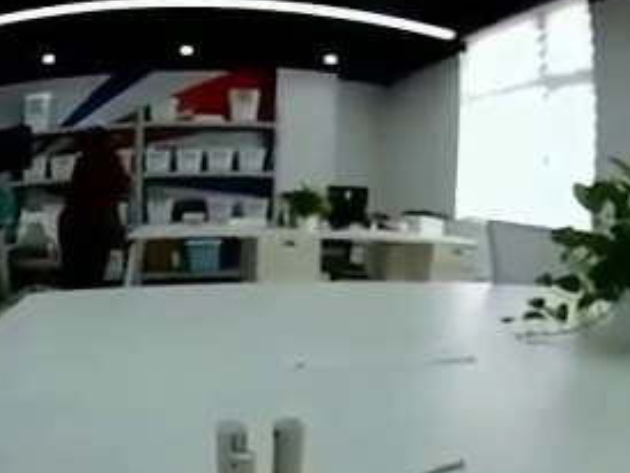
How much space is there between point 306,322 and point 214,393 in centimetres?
33.6

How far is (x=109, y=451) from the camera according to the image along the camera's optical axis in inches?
13.58

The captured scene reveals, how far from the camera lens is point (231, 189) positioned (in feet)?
17.64

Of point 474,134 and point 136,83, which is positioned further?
point 136,83

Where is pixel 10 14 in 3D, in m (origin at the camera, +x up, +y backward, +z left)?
(2.066, -3.239, 2.400)

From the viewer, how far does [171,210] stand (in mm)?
5149

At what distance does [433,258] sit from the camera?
3472 mm

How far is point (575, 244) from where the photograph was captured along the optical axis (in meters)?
0.83

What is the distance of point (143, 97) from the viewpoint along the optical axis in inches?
215.60

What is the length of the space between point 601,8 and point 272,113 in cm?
386.3

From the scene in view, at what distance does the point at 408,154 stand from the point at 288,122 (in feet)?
4.68

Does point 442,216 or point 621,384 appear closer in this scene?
point 621,384

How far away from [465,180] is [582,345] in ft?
12.92

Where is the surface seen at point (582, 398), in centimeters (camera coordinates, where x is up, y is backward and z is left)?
(-17.9, -52.3, -34.1)

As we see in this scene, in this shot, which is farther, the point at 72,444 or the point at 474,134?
the point at 474,134

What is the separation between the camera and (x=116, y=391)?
0.47 m

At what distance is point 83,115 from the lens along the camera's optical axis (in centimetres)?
525.7

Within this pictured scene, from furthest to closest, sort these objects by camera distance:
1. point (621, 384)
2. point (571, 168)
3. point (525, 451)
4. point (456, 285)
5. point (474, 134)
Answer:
point (474, 134) > point (571, 168) > point (456, 285) > point (621, 384) > point (525, 451)

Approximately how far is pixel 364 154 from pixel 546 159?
279.2cm

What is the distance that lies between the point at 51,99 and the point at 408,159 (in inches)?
165.79

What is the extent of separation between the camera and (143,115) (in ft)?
16.76

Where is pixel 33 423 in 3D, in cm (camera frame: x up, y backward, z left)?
(-16.4, -37.9, 26.6)

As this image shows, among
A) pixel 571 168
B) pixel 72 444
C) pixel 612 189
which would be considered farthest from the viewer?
pixel 571 168
